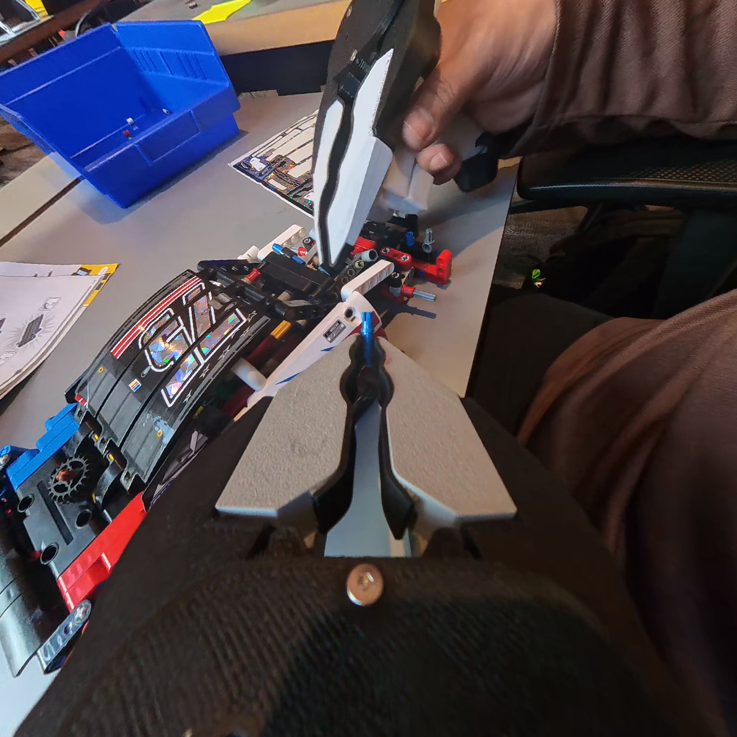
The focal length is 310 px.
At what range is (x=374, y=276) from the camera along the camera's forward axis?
0.596ft

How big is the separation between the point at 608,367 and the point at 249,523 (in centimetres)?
21.8

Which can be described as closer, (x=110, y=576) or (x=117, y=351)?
(x=110, y=576)

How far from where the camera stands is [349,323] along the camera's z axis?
0.163m

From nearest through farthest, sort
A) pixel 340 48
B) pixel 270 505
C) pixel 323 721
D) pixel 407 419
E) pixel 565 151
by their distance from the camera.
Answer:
1. pixel 323 721
2. pixel 270 505
3. pixel 407 419
4. pixel 340 48
5. pixel 565 151

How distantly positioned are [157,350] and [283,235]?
0.114 metres

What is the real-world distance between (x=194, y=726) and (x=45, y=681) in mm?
200

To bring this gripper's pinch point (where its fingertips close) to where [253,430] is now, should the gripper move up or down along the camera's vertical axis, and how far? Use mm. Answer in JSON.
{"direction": "down", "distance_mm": 32}

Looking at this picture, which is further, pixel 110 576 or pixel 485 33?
pixel 485 33

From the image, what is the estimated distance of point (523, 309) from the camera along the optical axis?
11.83 inches

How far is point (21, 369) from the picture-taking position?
0.257 m

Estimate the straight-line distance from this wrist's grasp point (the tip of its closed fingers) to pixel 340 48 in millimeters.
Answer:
183

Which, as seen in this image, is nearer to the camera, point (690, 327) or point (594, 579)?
point (594, 579)

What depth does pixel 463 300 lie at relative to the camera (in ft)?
0.695

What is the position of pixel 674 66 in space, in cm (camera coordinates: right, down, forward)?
(17.7, -17.4, 17.8)

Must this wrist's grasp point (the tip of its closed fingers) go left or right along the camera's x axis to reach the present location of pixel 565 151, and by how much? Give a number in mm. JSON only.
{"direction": "right", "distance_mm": 165}

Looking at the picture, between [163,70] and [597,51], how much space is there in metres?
0.564

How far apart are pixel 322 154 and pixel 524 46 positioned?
0.408ft

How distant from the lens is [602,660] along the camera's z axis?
0.139 ft

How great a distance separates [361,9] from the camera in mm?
172

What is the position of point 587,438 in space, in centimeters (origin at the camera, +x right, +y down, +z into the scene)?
(12.2, 3.9, 17.2)

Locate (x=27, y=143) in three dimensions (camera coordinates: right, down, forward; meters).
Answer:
(-3.098, -2.041, 2.809)

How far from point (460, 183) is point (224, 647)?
0.944 ft

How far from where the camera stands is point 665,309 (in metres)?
0.348

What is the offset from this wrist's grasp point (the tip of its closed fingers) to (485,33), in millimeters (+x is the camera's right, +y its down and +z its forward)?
(62, -162, 11)

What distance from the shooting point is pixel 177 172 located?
1.289 ft

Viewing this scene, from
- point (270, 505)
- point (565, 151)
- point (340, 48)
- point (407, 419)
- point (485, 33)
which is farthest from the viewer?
point (565, 151)
